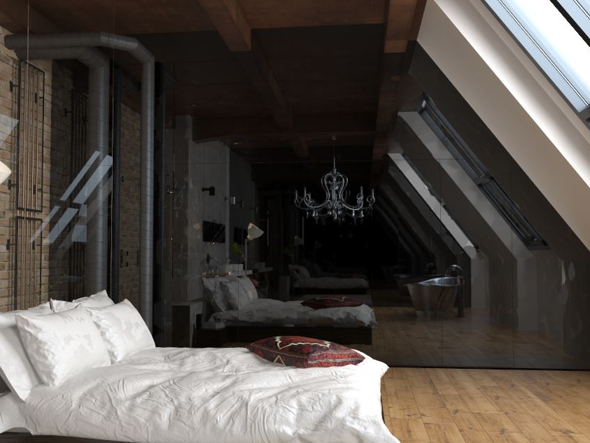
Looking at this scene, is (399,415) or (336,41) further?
(336,41)

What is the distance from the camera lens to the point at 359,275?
6058 millimetres

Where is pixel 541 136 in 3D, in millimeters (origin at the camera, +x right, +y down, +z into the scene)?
(1968, -676, 4985)

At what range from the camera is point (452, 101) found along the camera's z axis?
19.9ft

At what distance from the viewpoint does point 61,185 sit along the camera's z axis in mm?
4526

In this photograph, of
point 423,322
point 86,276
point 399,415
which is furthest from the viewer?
point 423,322

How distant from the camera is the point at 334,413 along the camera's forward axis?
286 cm

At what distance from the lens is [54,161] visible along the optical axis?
4417 mm

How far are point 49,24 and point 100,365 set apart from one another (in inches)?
95.1

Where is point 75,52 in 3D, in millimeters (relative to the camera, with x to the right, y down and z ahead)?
(-1686, -1297, 4775)

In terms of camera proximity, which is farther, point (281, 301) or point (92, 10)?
point (281, 301)

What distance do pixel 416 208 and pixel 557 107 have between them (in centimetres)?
163

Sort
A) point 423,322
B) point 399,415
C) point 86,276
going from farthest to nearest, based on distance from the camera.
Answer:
point 423,322, point 86,276, point 399,415

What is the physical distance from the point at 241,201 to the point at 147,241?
1.00m

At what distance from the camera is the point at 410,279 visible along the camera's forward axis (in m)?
6.00

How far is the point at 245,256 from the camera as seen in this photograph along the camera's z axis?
244 inches

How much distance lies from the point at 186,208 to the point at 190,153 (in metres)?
0.56

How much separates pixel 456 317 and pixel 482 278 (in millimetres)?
443

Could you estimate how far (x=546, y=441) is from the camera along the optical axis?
3566 millimetres

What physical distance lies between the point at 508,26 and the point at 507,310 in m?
2.63

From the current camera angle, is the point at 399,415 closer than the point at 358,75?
Yes

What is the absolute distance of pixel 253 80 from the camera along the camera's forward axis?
6277mm

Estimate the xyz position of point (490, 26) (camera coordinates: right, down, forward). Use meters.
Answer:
(1.55, -1.55, 4.97)
